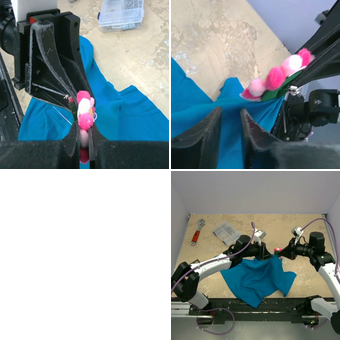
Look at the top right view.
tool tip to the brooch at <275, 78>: 6.0 cm
